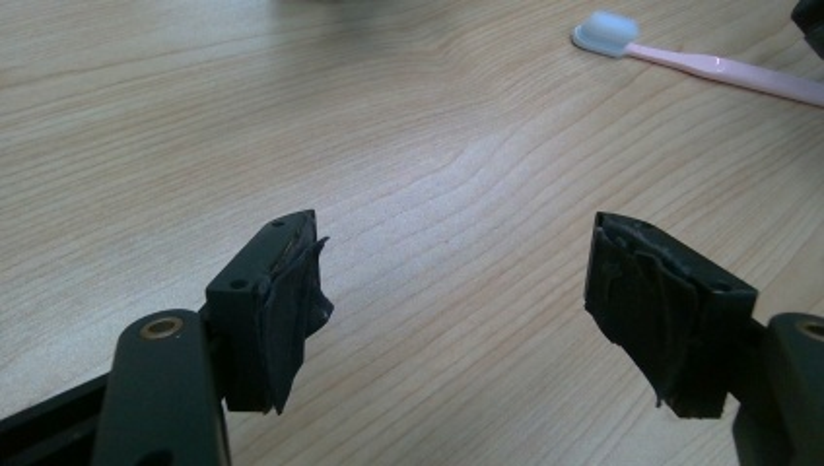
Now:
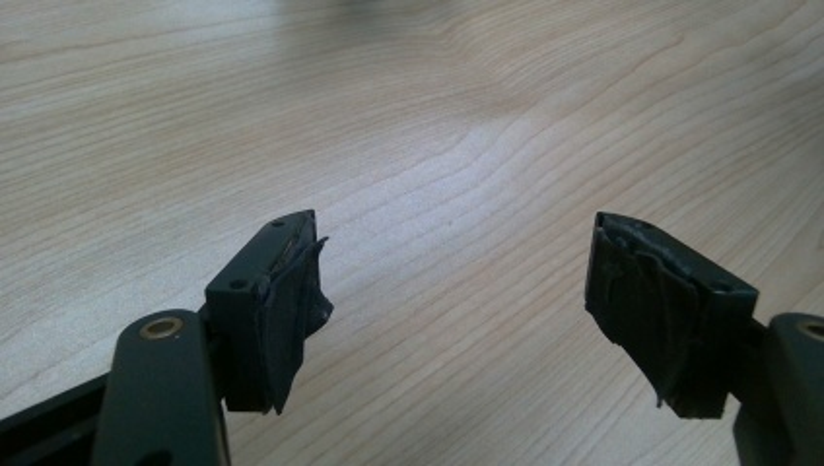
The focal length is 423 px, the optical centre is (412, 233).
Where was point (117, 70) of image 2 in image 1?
[112, 94]
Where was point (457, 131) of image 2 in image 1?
[454, 147]
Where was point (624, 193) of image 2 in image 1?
[625, 206]
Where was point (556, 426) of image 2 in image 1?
[557, 448]
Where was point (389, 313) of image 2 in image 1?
[386, 335]
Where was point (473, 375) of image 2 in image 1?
[471, 397]
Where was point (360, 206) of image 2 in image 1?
[356, 226]
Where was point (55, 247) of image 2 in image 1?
[49, 274]
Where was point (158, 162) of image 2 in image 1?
[152, 185]
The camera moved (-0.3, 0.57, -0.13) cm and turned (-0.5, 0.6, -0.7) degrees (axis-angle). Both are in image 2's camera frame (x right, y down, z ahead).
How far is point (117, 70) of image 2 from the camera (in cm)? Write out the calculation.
In image 1: (112, 94)
Lens distortion: small
Without the rotation = (112, 94) rotated by (0.5, -0.6, 0.7) degrees = (106, 85)
Disparity in y = 85 - 70 = 15 px
Pixels from centre = 85 - 233 = -148 px
Depth = (focal length * move down - pixels from centre * move ahead) / disparity = (423 * 0.57 - (-148) * (-0.13)) / 15 = (241.11 - 19.24) / 15 = 221.87 / 15 = 14.8 cm
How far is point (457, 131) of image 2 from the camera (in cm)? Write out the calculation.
In image 1: (454, 147)
Lens distortion: small
Without the rotation = (454, 147) rotated by (0.5, -0.6, 0.7) degrees = (451, 144)
Disparity in y = 144 - 131 = 13 px
Pixels from centre = 144 - 233 = -89 px
Depth = (focal length * move down - pixels from centre * move ahead) / disparity = (423 * 0.57 - (-89) * (-0.13)) / 13 = (241.11 - 11.57) / 13 = 229.54 / 13 = 17.7 cm
